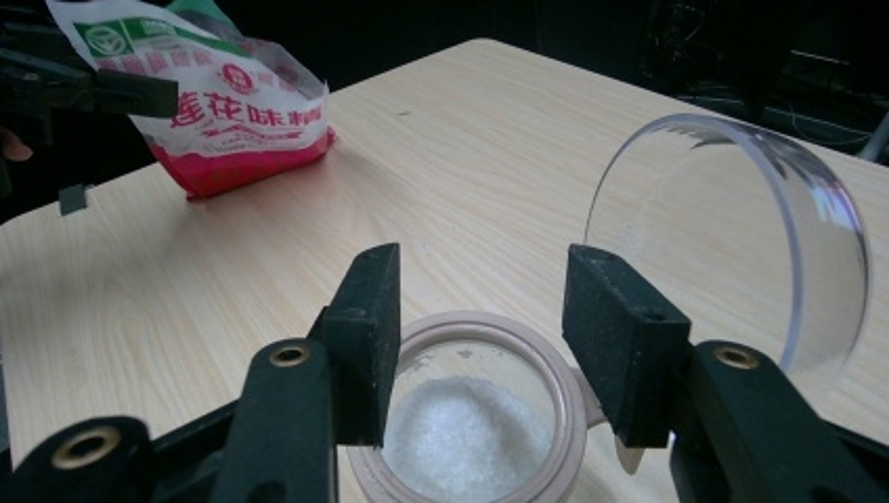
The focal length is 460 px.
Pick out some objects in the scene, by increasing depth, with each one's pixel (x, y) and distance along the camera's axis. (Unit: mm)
1. clear plastic jar: [483, 407], 178 mm
2. red and white bag: [248, 110], 340 mm

